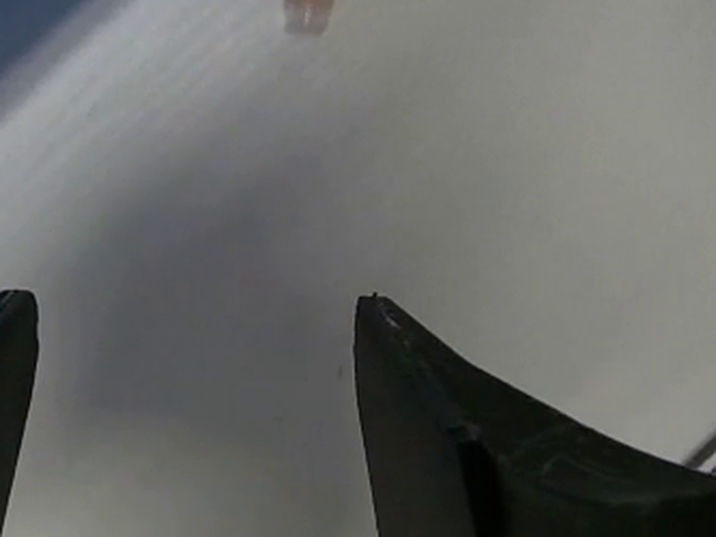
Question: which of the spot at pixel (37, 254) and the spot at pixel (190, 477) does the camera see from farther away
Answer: the spot at pixel (190, 477)

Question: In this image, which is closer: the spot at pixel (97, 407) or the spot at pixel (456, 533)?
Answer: the spot at pixel (456, 533)

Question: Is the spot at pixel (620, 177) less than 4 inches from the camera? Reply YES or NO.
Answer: NO

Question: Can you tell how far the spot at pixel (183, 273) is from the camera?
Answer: 8.3 inches

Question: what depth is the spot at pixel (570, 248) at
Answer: 9.5 inches

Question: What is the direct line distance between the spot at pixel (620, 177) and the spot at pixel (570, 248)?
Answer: 0.9 inches

